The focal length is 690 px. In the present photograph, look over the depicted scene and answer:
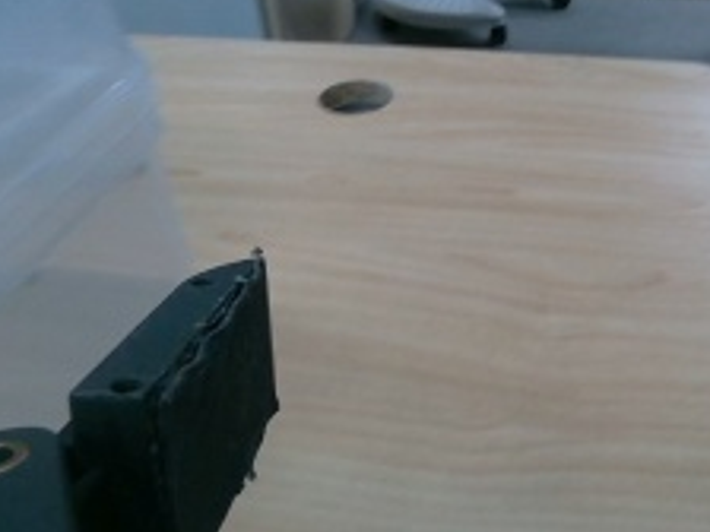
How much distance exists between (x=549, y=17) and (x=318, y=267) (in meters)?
1.938

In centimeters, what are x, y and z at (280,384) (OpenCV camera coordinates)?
(-2.8, 4.6, 27.7)

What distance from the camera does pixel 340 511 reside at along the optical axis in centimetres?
23.2

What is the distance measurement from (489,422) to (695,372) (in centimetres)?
8.5

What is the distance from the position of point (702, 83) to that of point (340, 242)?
281mm

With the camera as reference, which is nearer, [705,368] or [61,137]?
[61,137]

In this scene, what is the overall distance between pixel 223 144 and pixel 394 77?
5.15 inches

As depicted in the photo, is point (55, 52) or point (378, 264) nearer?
point (55, 52)

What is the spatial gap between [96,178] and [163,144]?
0.221 meters

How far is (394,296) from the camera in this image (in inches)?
12.18

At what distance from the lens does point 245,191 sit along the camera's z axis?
386 millimetres

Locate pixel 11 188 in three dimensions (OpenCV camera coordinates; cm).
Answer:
(-8.9, -2.1, 19.5)

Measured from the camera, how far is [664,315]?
0.922 ft

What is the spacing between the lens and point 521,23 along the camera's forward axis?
1.983m

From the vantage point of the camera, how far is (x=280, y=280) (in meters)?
0.325

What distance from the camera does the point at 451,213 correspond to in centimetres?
35.2

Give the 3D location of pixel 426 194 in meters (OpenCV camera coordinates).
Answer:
(0.039, -0.038, 0.367)

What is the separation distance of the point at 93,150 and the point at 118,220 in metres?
0.041

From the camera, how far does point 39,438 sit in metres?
0.070

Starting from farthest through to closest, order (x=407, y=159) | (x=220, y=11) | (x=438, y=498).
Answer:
1. (x=220, y=11)
2. (x=407, y=159)
3. (x=438, y=498)

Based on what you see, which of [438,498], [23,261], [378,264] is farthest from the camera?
[378,264]

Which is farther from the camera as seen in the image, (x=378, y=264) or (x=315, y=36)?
(x=315, y=36)

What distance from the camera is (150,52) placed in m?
0.546
